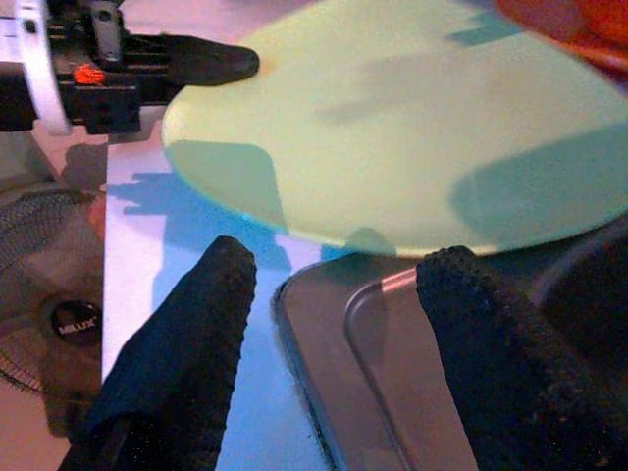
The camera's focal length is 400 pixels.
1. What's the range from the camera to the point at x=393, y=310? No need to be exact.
Around 15 cm.
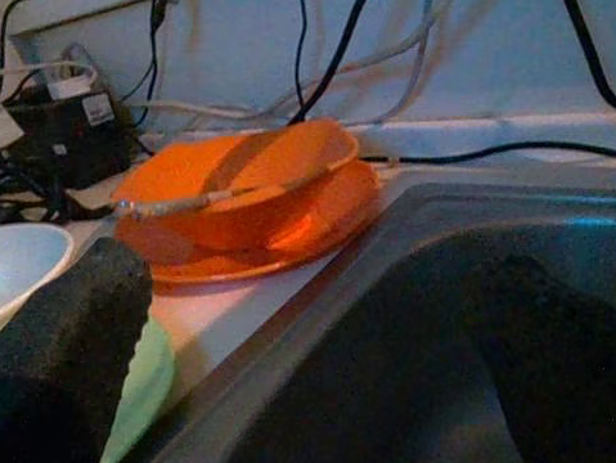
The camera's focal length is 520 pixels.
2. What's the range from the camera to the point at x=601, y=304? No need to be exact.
Around 8 cm.
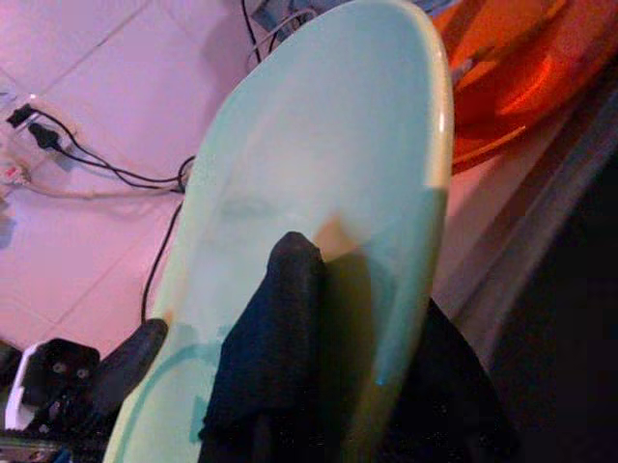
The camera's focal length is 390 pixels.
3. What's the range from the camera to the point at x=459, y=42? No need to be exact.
Around 36 cm.
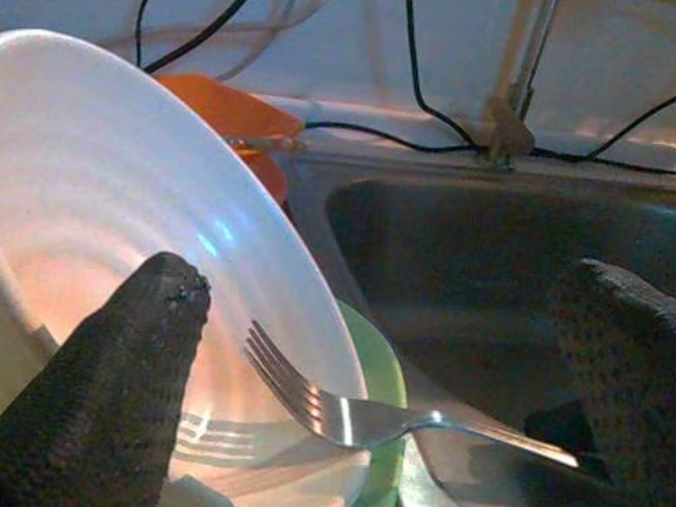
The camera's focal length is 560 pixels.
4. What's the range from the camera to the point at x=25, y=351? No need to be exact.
Around 9 cm.
